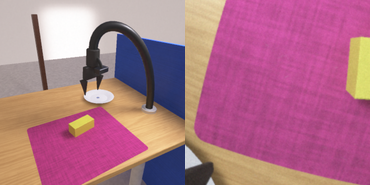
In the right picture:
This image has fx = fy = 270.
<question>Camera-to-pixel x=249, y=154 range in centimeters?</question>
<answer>30.8 centimeters</answer>
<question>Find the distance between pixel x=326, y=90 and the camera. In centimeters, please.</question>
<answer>28.8 centimeters</answer>
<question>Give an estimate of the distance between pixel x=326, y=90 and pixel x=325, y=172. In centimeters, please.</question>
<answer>9.8 centimeters</answer>
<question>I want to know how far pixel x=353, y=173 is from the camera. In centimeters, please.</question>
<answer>30.2 centimeters</answer>
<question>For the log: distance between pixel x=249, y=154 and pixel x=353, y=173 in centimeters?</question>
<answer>12.3 centimeters</answer>
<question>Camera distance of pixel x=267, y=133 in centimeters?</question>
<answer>30.1 centimeters</answer>
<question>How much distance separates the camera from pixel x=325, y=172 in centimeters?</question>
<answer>30.4 centimeters</answer>
